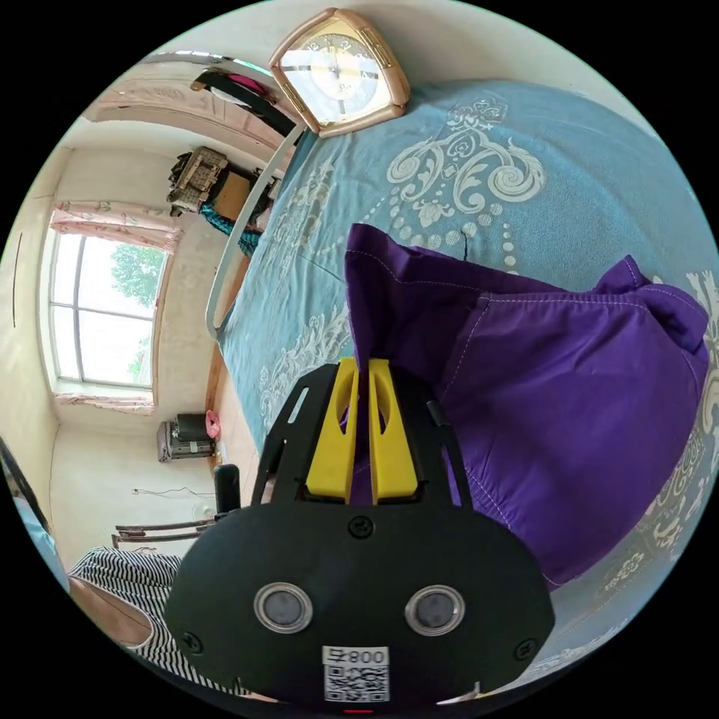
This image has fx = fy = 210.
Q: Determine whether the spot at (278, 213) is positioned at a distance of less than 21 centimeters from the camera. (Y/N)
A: N
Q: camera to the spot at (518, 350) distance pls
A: 0.116 meters from the camera.
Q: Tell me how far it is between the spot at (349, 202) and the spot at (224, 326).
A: Around 0.577 meters.
